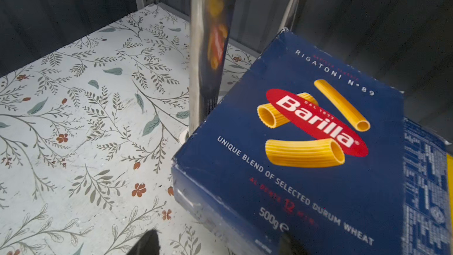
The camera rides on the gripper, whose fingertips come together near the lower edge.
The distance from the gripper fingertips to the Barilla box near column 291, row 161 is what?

Around 2.9 in.

